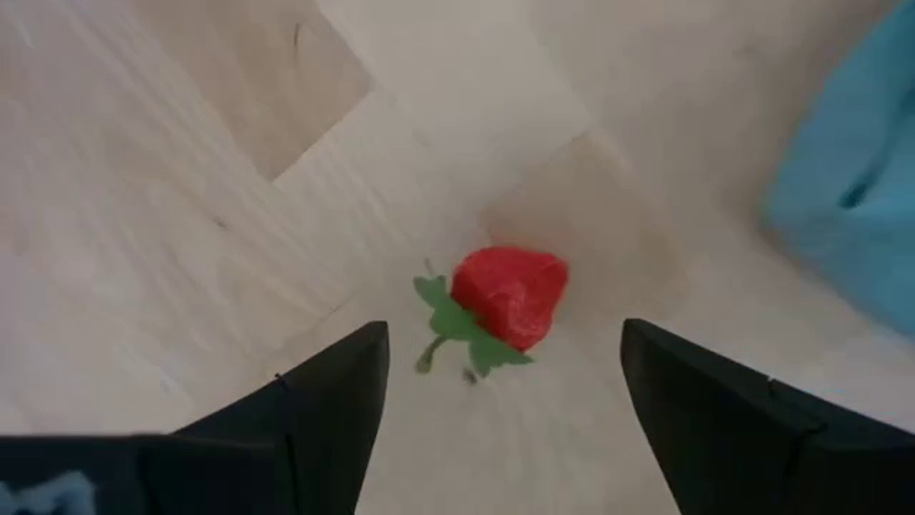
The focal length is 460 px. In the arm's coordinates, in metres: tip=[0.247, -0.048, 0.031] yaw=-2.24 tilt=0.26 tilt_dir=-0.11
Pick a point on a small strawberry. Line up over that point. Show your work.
Small strawberry: pixel (508, 298)
Spot straight below the gripper: (505, 324)
Error right in the picture ≈ 0.001 m
Error up in the picture ≈ 0.007 m
Picture right, in the arm's axes = (cos(yaw), sin(yaw)) = (cos(-2.24), sin(-2.24)) = (-0.620, -0.784)
Picture up, in the arm's axes = (-sin(yaw), cos(yaw)) = (0.784, -0.620)
Move = error right * picture right + error up * picture up = 0.001 * (-0.620, -0.784) + 0.007 * (0.784, -0.620) = (0.005, -0.005) m
New position = tip + move = (0.247, -0.048) + (0.005, -0.005) = (0.252, -0.053) m
Distance to move = sqrt(0.005^2 + (-0.005)^2) = 0.007 m
Lined up before moving (within 0.02 m)? 0.007 < 0.02, so yes
